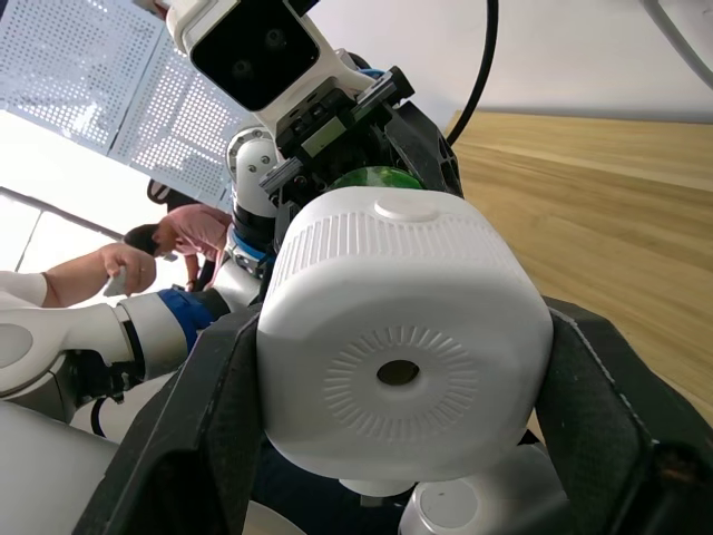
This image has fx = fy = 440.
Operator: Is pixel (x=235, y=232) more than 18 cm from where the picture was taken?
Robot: Yes.
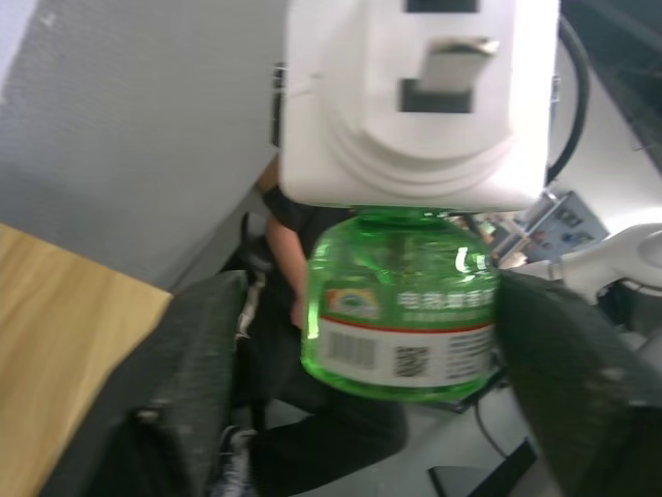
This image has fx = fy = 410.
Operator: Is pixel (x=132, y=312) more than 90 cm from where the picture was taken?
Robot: No.
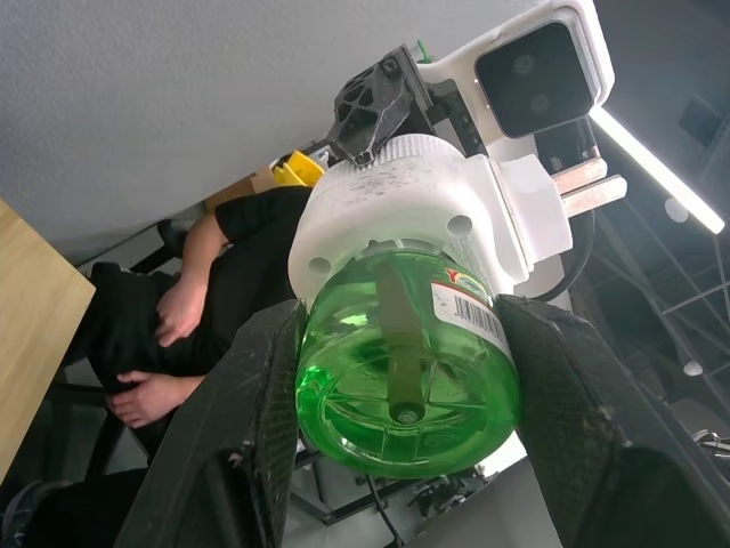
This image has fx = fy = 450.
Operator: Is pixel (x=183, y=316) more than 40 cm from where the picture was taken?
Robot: Yes.
